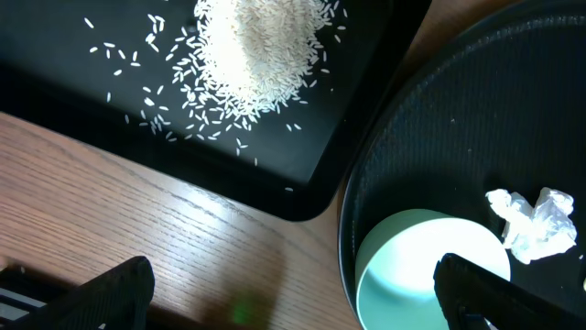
- the shallow black tray at (x=58, y=78) horizontal side vs hand: left
- remaining stroke from fingertips to the shallow black tray at (x=58, y=78): 5.7 inches
- the shallow black tray at (x=58, y=78) vert. offset from the tool axis, wrist cam: up: 1.4 inches
